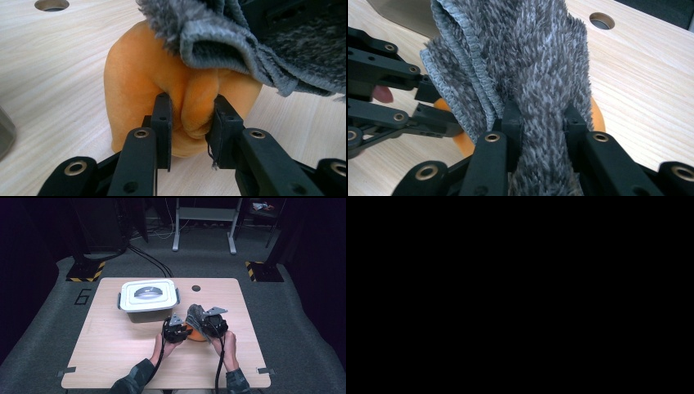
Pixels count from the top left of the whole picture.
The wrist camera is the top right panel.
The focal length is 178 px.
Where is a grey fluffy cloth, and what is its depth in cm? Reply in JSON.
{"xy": [532, 53], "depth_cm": 7.8}
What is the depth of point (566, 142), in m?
0.073
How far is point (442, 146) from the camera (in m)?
0.200
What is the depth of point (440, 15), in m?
0.084
